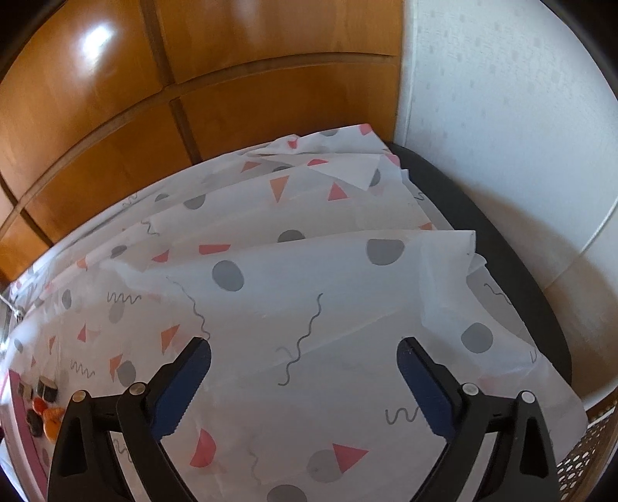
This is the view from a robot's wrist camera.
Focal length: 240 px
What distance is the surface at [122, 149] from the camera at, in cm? 25.1 cm
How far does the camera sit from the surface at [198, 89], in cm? 23.8 cm
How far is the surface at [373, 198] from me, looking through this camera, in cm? 27.6 cm
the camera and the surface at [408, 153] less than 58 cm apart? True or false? true
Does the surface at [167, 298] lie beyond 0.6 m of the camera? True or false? false
